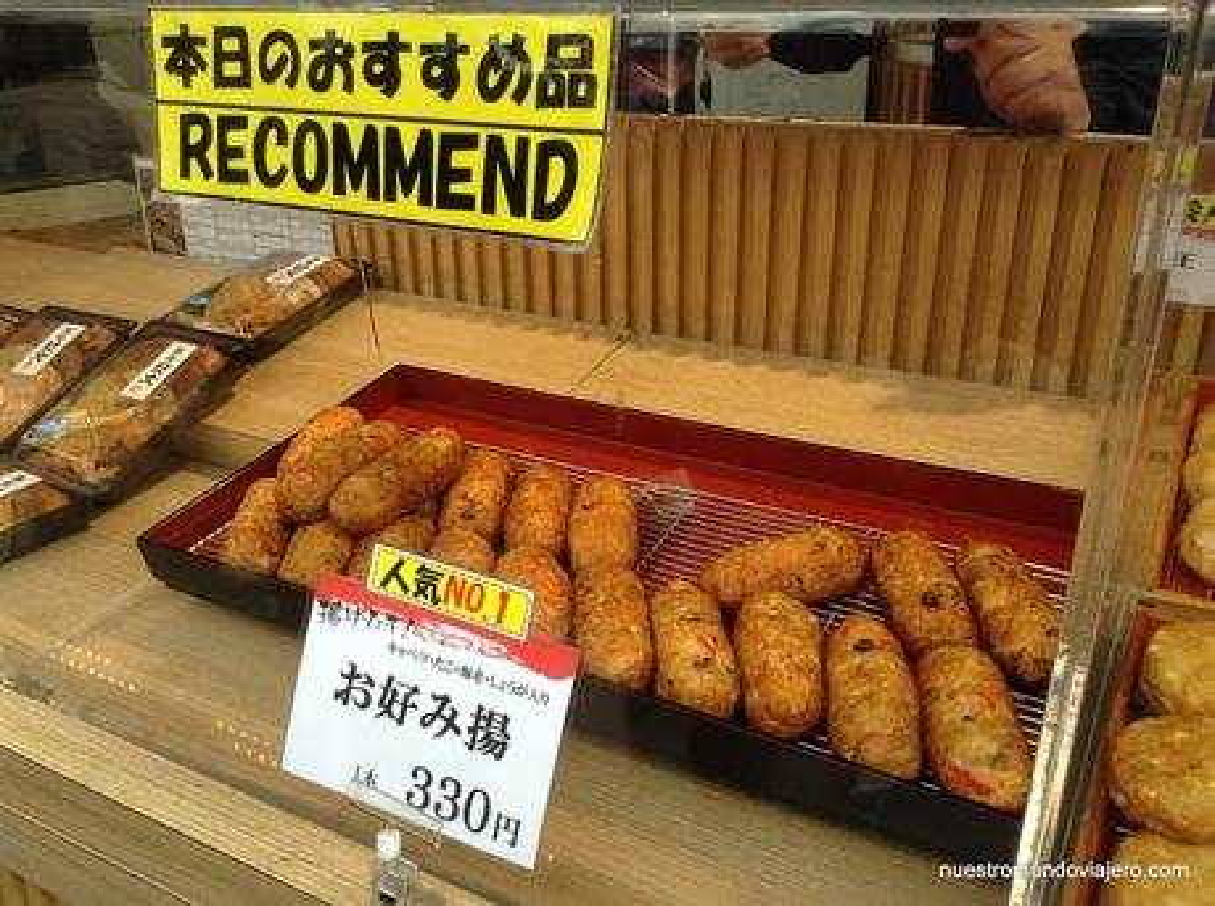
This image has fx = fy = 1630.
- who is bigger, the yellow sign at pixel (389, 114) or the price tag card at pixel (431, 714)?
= yellow sign
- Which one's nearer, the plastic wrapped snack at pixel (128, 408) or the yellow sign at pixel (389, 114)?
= yellow sign
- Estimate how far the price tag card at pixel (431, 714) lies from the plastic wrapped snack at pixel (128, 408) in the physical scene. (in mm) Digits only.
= 578
